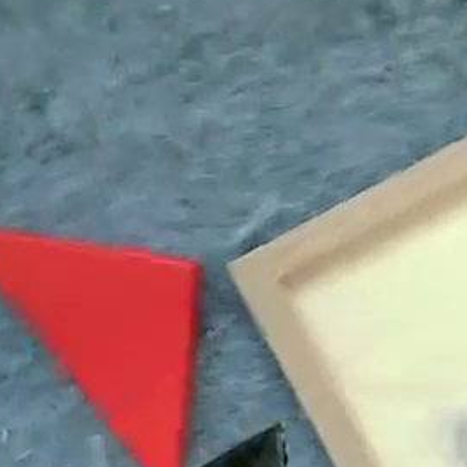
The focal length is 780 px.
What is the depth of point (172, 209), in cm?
21.2
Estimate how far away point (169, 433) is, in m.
0.21
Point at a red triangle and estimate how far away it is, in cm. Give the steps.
Location: (111, 309)
Opposite edges: (61, 360), (185, 259)
Span in the image = sqrt((185 - 61)^2 + (360 - 259)^2) = 160 px
Physical span ≈ 4.5 cm
Depth = focal length * physical span / span in the image = 780 * 4.5 / 160 = 21.9 cm
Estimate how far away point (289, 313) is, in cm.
20.4
